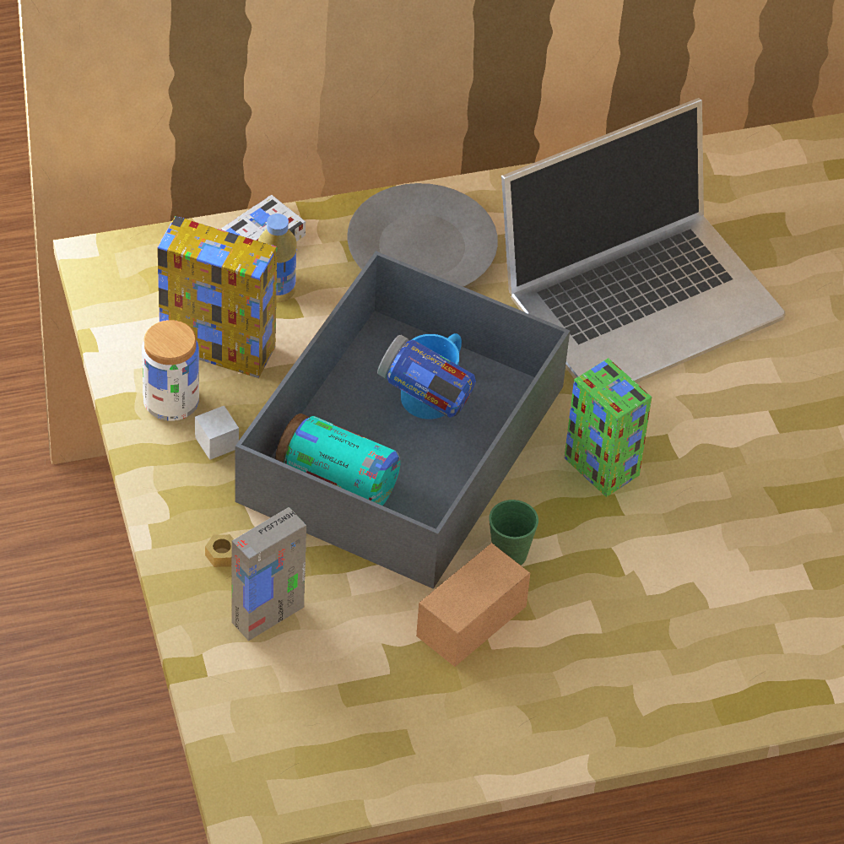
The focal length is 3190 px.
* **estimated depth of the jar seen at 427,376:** 4.27 m
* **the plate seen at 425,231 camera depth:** 4.63 m
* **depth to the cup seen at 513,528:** 4.26 m
